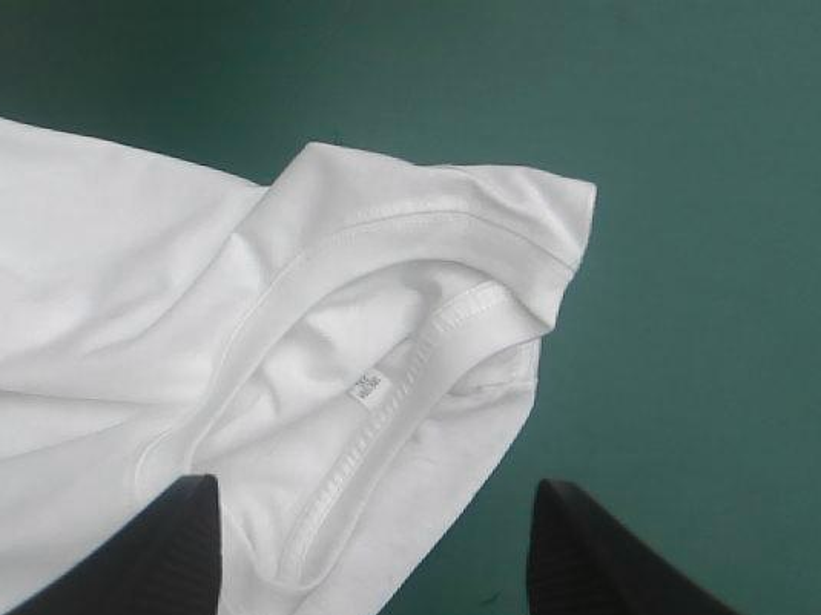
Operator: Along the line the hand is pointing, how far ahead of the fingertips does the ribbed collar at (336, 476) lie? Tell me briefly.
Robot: Around 15.9cm forward.
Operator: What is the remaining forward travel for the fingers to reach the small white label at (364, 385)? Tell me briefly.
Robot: About 17.5cm along the axis.
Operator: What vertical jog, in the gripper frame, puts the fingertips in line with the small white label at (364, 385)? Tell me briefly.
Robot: You'd move 5.5cm down.
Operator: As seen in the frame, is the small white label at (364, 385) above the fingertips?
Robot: Yes.
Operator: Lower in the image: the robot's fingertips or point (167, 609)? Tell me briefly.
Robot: In the image, point (167, 609) appears lower than the robot's fingertips.
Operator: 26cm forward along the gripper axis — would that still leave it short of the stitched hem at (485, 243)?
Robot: No.
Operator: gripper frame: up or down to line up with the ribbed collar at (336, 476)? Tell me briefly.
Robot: Move the gripper down.
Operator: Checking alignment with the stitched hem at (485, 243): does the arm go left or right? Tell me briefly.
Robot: Hmm, right.
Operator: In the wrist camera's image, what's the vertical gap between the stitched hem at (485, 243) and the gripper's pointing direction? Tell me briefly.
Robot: Go 0.3cm up.
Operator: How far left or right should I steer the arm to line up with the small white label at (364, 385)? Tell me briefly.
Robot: For the small white label at (364, 385): 0.3cm to the left.
